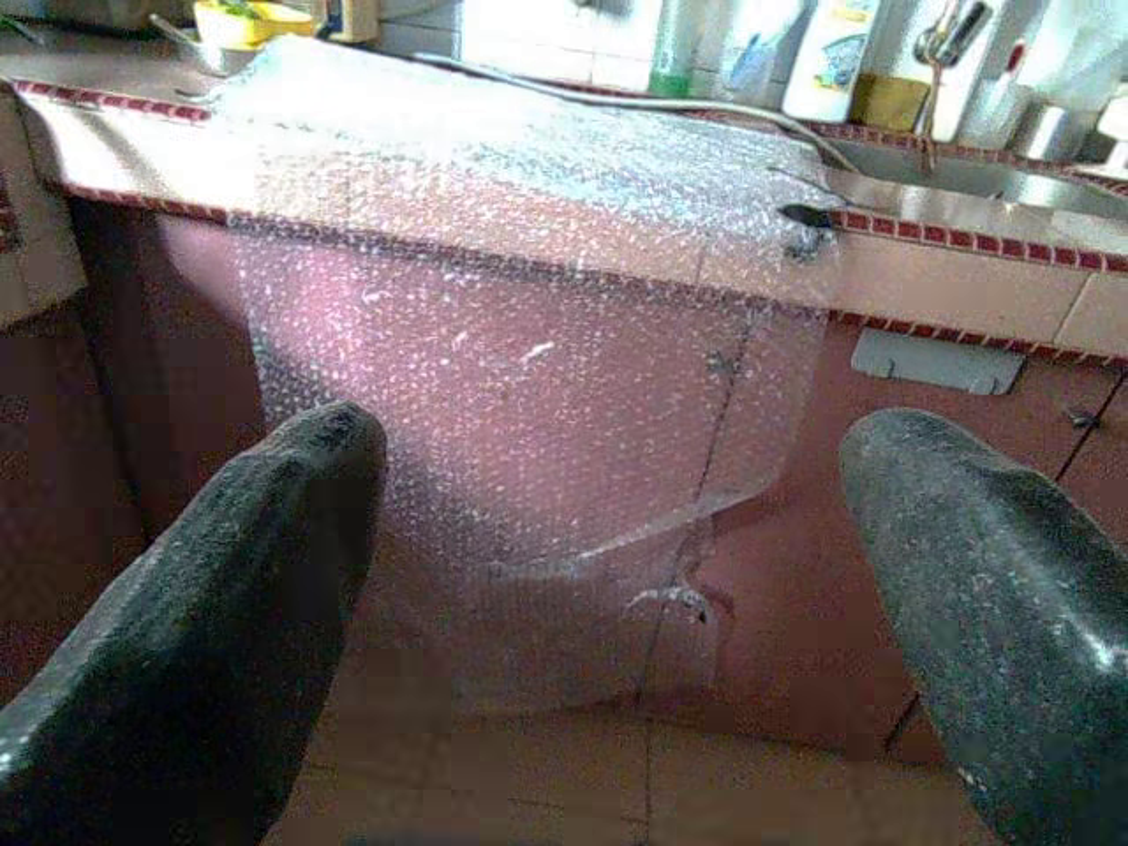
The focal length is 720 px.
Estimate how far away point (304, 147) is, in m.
0.53
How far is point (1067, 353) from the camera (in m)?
0.56
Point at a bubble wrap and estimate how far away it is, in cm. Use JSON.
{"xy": [480, 259], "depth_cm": 55.1}
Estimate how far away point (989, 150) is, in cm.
94.6
